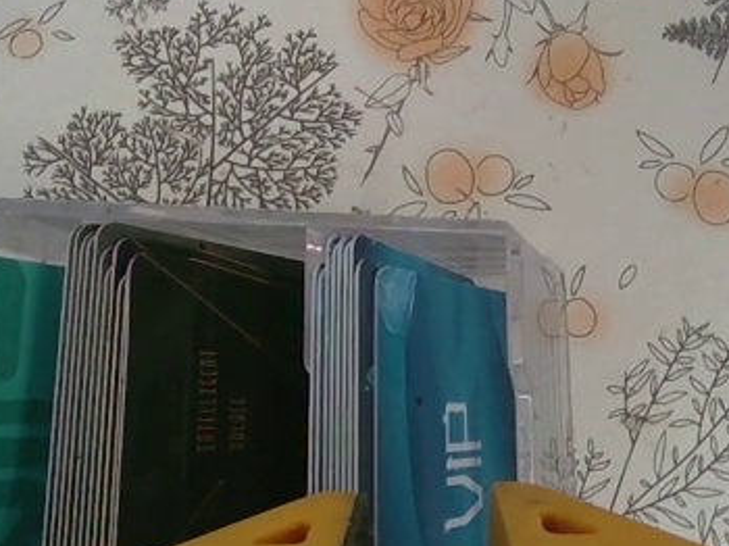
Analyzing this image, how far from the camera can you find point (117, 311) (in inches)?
4.56

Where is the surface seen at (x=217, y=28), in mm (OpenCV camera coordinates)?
(-34, -57, 190)

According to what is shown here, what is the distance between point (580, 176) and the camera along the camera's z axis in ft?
0.604

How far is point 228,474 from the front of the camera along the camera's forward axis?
0.411ft

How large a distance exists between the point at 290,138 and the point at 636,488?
4.21 inches

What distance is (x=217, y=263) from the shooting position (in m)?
0.130

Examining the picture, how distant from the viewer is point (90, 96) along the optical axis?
0.615 ft

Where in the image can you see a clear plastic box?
(544, 351)

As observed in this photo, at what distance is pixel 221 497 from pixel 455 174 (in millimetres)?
92

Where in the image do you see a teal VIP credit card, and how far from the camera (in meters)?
[450,434], 0.139 meters

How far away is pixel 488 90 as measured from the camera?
18.8 cm

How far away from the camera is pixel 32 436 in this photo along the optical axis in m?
0.125

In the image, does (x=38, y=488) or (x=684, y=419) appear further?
(x=684, y=419)

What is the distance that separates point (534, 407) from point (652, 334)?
32mm

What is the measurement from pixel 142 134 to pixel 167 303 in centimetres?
7.8

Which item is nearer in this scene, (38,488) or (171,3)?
(38,488)

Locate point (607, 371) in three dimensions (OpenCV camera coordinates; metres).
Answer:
(0.053, 0.021, 0.177)

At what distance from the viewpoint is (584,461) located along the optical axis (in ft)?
0.571
